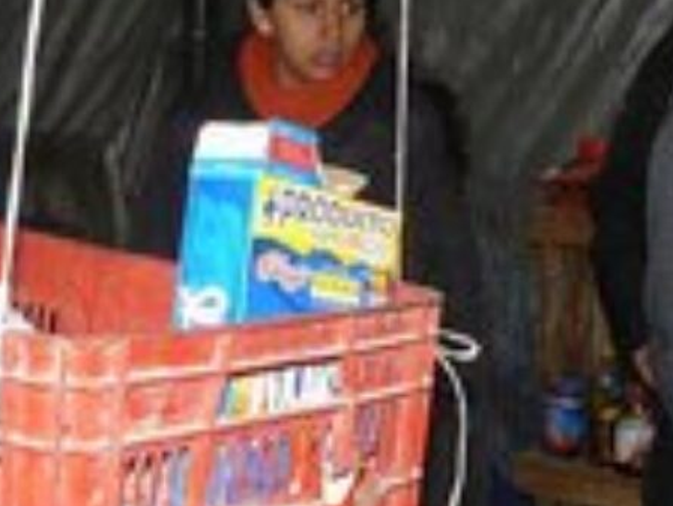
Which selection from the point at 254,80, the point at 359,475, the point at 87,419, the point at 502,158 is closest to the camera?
the point at 87,419

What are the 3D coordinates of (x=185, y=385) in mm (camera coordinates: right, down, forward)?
(-66, 58, 769)

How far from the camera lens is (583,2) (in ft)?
12.5

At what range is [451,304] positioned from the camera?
252 centimetres

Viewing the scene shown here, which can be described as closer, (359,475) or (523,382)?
(359,475)

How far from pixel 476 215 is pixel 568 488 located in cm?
77

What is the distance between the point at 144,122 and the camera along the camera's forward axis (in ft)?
14.7

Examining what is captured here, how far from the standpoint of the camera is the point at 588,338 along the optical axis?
3.66m

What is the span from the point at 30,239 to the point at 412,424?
0.34 metres

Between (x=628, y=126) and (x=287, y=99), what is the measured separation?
1.66 feet

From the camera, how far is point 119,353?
732 millimetres

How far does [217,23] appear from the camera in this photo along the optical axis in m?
4.47

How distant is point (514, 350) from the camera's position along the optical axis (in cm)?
401

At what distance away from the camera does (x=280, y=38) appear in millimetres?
2554

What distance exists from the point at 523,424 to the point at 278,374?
3.25 meters

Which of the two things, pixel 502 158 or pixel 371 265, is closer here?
pixel 371 265

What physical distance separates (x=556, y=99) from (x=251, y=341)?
3157mm

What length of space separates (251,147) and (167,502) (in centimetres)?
18

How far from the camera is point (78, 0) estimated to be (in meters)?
4.43

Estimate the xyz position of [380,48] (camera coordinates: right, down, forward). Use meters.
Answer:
(0.07, -0.32, 2.68)

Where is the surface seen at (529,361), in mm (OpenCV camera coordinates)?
(439, 245, 3985)

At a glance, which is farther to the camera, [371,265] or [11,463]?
[371,265]

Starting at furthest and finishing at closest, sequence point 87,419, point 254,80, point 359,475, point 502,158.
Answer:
point 502,158, point 254,80, point 359,475, point 87,419
